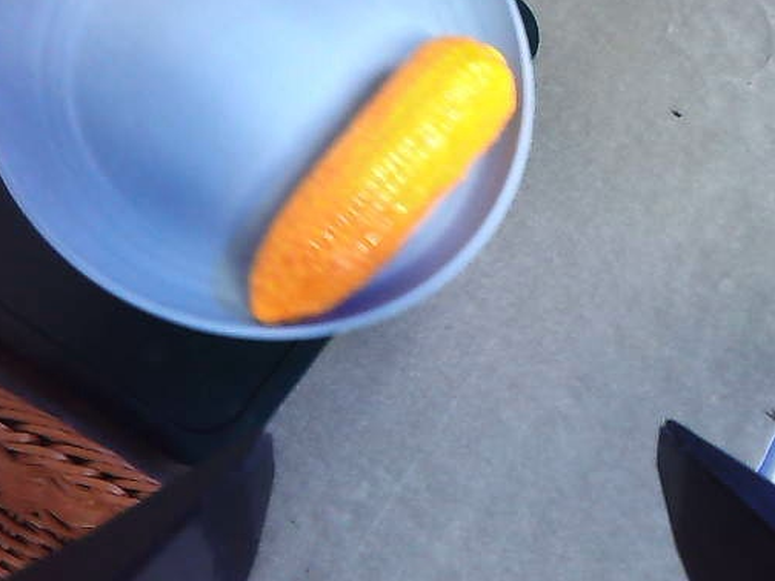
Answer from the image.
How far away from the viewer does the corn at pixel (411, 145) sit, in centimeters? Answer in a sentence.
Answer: The z-distance from the camera to the corn at pixel (411, 145) is 25.9 cm.
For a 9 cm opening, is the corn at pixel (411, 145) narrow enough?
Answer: yes
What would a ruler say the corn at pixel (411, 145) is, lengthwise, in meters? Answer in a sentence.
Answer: At full length, the corn at pixel (411, 145) measures close to 0.138 m.
